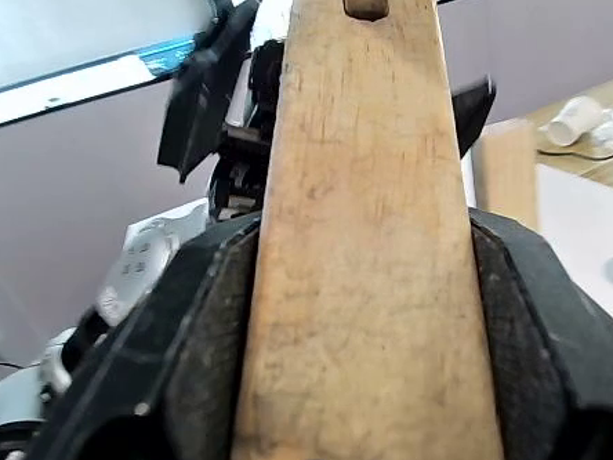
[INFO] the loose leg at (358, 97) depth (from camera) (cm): 9.7
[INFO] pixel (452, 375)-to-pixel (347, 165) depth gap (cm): 2.1
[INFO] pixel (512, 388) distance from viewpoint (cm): 6.0
